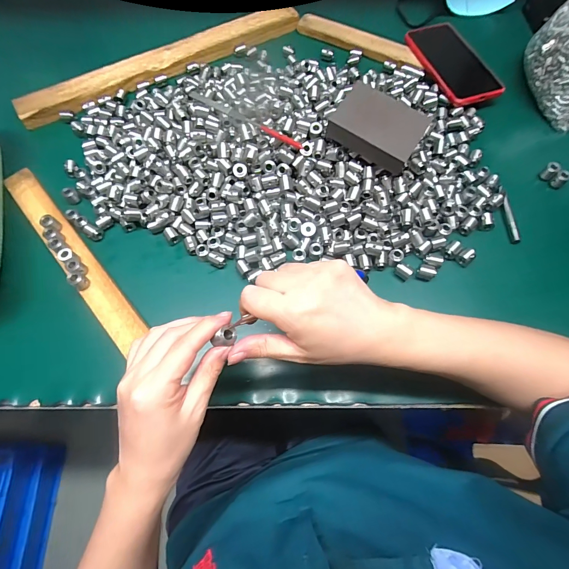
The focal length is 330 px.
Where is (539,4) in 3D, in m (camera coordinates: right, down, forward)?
(0.474, -0.521, 0.605)

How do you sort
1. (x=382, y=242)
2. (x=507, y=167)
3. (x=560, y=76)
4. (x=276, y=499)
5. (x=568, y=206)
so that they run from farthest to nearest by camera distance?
(x=507, y=167) > (x=568, y=206) > (x=560, y=76) > (x=382, y=242) > (x=276, y=499)

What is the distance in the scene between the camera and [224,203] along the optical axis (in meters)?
0.40

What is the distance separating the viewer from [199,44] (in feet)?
1.67

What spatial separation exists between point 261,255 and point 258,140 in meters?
0.16

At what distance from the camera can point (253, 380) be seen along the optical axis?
0.38 metres

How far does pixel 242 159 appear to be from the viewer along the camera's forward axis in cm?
39.2

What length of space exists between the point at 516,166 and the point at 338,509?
23.26 inches

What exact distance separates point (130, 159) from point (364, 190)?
0.30m

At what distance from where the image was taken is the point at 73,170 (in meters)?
0.43

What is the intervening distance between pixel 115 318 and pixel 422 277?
34.5 centimetres

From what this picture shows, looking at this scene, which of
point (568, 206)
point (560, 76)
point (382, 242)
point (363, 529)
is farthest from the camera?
point (568, 206)

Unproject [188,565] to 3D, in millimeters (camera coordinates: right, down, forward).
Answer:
(-66, 192, 222)

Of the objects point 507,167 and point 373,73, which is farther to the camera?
point 507,167

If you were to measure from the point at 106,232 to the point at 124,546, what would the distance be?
325mm

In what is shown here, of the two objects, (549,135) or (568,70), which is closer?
(568,70)

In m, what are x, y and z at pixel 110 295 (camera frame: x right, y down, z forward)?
(-0.191, 0.012, 0.358)

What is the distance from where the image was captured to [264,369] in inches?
14.98

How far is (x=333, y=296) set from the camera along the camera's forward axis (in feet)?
0.78

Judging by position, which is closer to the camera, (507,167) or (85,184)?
(85,184)

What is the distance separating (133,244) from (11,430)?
96.8 cm

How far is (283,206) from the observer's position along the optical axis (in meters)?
0.38

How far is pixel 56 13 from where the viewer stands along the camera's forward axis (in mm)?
669
